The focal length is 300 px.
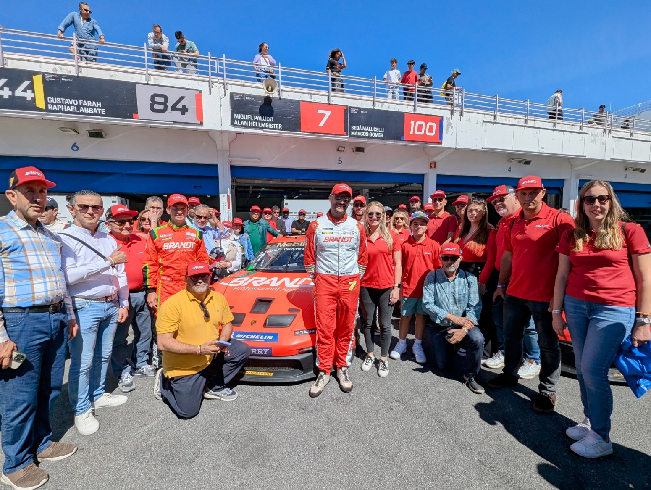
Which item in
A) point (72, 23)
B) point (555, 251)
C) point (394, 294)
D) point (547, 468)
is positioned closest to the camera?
point (547, 468)

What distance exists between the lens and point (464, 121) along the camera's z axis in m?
10.8

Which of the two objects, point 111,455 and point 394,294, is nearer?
point 111,455

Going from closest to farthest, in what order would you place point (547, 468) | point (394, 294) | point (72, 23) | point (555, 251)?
point (547, 468), point (555, 251), point (394, 294), point (72, 23)

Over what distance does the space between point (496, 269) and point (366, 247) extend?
1.54 meters

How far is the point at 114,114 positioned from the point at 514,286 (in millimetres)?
8992

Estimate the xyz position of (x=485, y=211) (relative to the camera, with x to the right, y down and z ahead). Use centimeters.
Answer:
(203, -43, 384)

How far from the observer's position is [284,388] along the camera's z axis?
3.13 metres

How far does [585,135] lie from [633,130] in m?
4.24

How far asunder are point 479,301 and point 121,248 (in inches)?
161

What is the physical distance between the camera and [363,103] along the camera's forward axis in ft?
32.3

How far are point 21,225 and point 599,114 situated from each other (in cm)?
1765

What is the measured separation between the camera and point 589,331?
221cm

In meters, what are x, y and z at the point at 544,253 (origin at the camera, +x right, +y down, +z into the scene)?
(1.95, 0.07, 2.68)

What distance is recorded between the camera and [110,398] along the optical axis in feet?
9.54

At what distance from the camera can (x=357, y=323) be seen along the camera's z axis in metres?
4.74

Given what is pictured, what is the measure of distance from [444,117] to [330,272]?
9.71 m

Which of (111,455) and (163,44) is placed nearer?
(111,455)

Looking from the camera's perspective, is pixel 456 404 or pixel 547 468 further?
pixel 456 404

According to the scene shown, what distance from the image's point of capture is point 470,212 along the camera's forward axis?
3.82 metres

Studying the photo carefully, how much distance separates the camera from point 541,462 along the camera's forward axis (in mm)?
2127

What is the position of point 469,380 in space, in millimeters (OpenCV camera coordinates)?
(1506, 1413, 3151)

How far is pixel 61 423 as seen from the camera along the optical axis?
8.69 feet
